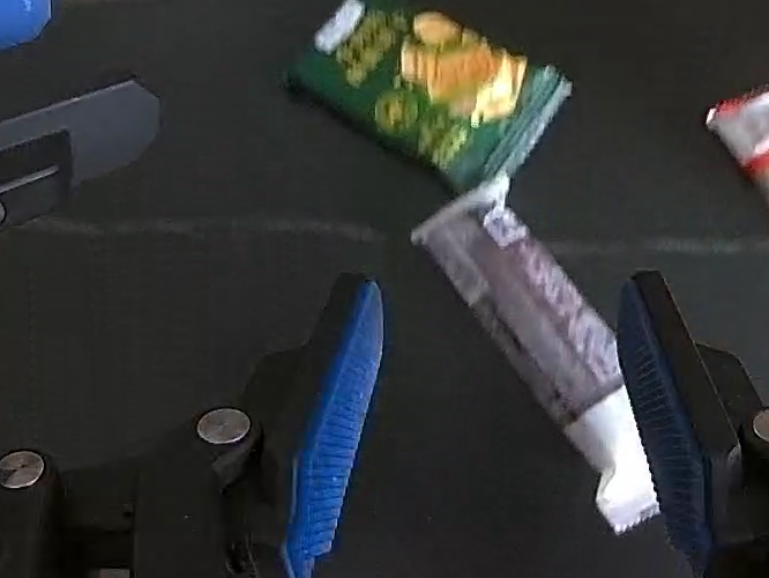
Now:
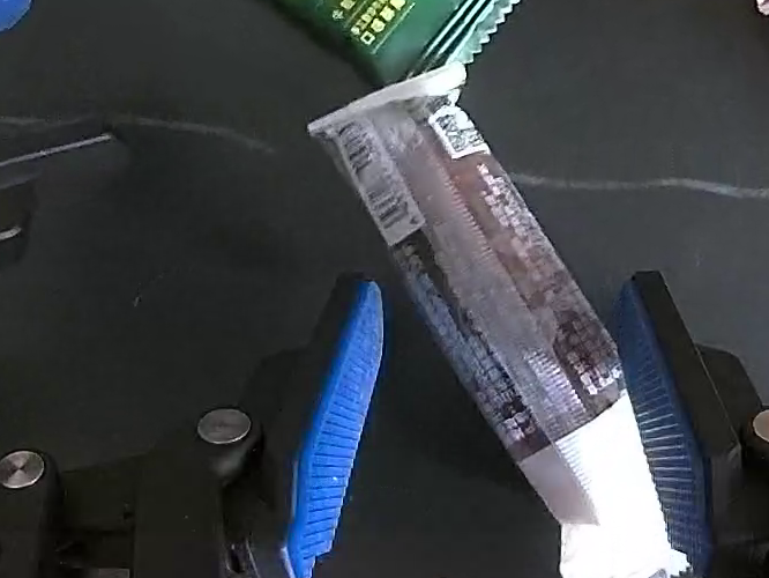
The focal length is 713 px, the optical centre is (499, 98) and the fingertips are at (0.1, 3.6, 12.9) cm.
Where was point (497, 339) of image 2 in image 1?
[539, 354]
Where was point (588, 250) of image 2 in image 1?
[596, 294]
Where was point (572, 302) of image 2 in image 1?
[589, 323]
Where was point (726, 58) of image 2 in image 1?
[686, 157]
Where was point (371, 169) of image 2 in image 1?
[452, 259]
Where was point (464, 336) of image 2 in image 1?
[517, 353]
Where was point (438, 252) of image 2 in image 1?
[498, 304]
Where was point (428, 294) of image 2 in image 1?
[497, 331]
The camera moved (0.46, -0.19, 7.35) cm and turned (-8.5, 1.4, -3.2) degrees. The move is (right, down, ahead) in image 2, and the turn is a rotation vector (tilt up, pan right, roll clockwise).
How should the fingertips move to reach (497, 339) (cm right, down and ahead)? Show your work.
Same point in image 1: (539, 354)
Lens distortion: small
Corrected for the turn = (539, 354) rotated by (8.5, -1.4, 3.2) degrees = (509, 241)
Parallax in y = 241 − 339 = -98 px
Pixels from centre = 241 − 98 = 143 px
Depth = (focal length × move down − pixels from centre × move ahead) / parallax = (713 × (-0.19) − 143 × 7.35) / (-98) = (-135.47 − 1051.05) / (-98) = -1186.52 / (-98) = 12.1 cm
Right of the camera = (x − centre x) × depth / focal length = (497 − 499) × 12.1 / 713 = 0.0 cm
Down from the camera = (y − centre y) × depth / focal length = (339 − 98) × 12.1 / 713 = 4.1 cm
Offset = (right, down, depth) − fingertips = (0.0, 4.1, 12.1) − (0.1, 3.6, 12.9) = (-0.1, 0.5, -0.8) cm
Between the fingers? yes
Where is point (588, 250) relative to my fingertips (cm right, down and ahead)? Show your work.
Same point in image 1: (596, 294)
Lens distortion: too large to triangulate
Estimated depth ≈ 13.7 cm
Right of the camera = (x − centre x) × depth / focal length = (588 − 499) × 13.7 / 713 = 1.7 cm
Down from the camera = (y − centre y) × depth / focal length = (250 − 98) × 13.7 / 713 = 2.9 cm
Offset = (right, down, depth) − fingertips = (1.7, 2.9, 13.7) − (0.1, 3.6, 12.9) = (1.6, -0.7, 0.8) cm
Between the fingers? maybe
